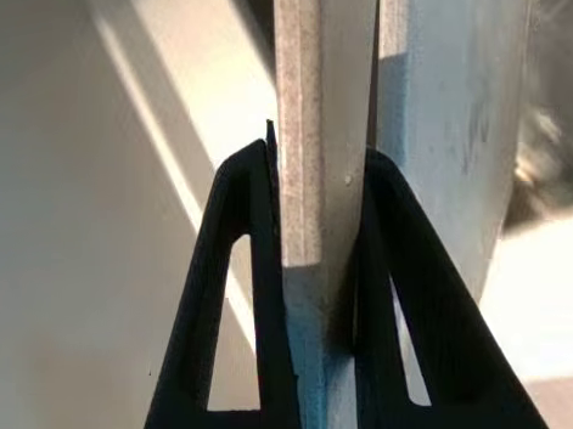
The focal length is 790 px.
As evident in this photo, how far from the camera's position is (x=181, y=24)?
795 mm

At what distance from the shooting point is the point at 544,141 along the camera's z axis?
0.776 meters

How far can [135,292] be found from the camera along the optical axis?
0.783 meters

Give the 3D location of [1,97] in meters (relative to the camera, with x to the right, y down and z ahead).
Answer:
(-0.282, -0.116, 0.757)

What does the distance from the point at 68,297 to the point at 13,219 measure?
9.1 centimetres

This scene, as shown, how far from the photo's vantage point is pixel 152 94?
0.835 m

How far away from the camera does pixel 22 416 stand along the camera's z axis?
27.40 inches

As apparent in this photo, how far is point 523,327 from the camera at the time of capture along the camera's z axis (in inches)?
22.73

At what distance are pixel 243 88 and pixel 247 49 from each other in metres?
0.041

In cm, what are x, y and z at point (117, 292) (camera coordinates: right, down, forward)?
(-16.9, 7.7, 77.2)

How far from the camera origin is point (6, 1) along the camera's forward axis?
2.573 ft

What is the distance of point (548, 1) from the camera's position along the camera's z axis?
723 mm

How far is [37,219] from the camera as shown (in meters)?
0.746

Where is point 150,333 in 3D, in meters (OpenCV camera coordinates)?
(-0.137, 0.118, 0.779)
